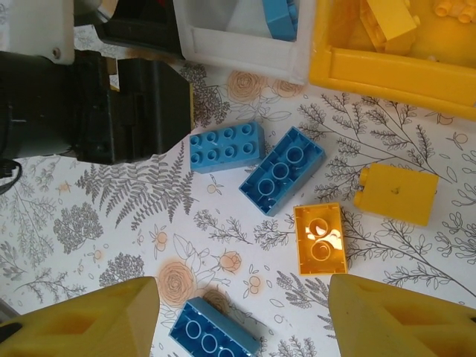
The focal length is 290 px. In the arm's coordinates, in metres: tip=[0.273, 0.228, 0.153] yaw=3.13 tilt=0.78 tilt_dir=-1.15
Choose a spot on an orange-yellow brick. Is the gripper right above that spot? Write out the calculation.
Orange-yellow brick: at (320, 238)
Going straight down, the gripper lands at: (308, 269)
Offset right in the image ≈ 0.010 m
Offset up in the image ≈ 0.020 m
Image right, in the arm's axes = (cos(yaw), sin(yaw)) = (cos(3.13), sin(3.13)) = (-1.000, 0.012)
Image up, in the arm's axes = (-sin(yaw), cos(yaw)) = (-0.012, -1.000)
Move = offset right × image right + offset up × image up = 0.010 × (-1.000, 0.012) + 0.020 × (-0.012, -1.000) = (-0.010, -0.020) m
New position = tip + move = (0.273, 0.228) + (-0.010, -0.020) = (0.263, 0.208) m
Distance to move = √((-0.010)² + (-0.020)²) = 0.022 m
Lined up (within 0.02 m)? 0.022 ≥ 0.02, so no
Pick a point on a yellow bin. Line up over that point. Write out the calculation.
Yellow bin: at (394, 71)
Going straight down, the gripper lands at: (308, 269)
Offset right in the image ≈ 0.068 m
Offset up in the image ≈ 0.121 m
Image right, in the arm's axes = (cos(yaw), sin(yaw)) = (cos(3.13), sin(3.13)) = (-1.000, 0.012)
Image up, in the arm's axes = (-sin(yaw), cos(yaw)) = (-0.012, -1.000)
Move = offset right × image right + offset up × image up = 0.068 × (-1.000, 0.012) + 0.121 × (-0.012, -1.000) = (-0.069, -0.120) m
New position = tip + move = (0.273, 0.228) + (-0.069, -0.120) = (0.204, 0.108) m
Distance to move = √((-0.069)² + (-0.120)²) = 0.138 m
Lined up to begin with (within 0.02 m)? 0.138 ≥ 0.02, so no
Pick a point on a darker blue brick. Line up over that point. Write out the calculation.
Darker blue brick: at (282, 169)
Going straight down, the gripper lands at: (308, 269)
Offset right in the image ≈ -0.015 m
Offset up in the image ≈ 0.073 m
Image right, in the arm's axes = (cos(yaw), sin(yaw)) = (cos(3.13), sin(3.13)) = (-1.000, 0.012)
Image up, in the arm's axes = (-sin(yaw), cos(yaw)) = (-0.012, -1.000)
Move = offset right × image right + offset up × image up = -0.015 × (-1.000, 0.012) + 0.073 × (-0.012, -1.000) = (0.014, -0.073) m
New position = tip + move = (0.273, 0.228) + (0.014, -0.073) = (0.287, 0.155) m
Distance to move = √(0.014² + (-0.073)²) = 0.074 m
Lined up to begin with (within 0.02 m)? 0.074 ≥ 0.02, so no
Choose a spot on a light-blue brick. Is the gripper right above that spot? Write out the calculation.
Light-blue brick: at (227, 146)
Going straight down, the gripper lands at: (308, 269)
Offset right in the image ≈ -0.058 m
Offset up in the image ≈ 0.097 m
Image right, in the arm's axes = (cos(yaw), sin(yaw)) = (cos(3.13), sin(3.13)) = (-1.000, 0.012)
Image up, in the arm's axes = (-sin(yaw), cos(yaw)) = (-0.012, -1.000)
Move = offset right × image right + offset up × image up = -0.058 × (-1.000, 0.012) + 0.097 × (-0.012, -1.000) = (0.057, -0.098) m
New position = tip + move = (0.273, 0.228) + (0.057, -0.098) = (0.330, 0.130) m
Distance to move = √(0.057² + (-0.098)²) = 0.113 m
Lined up (within 0.02 m)? 0.113 ≥ 0.02, so no
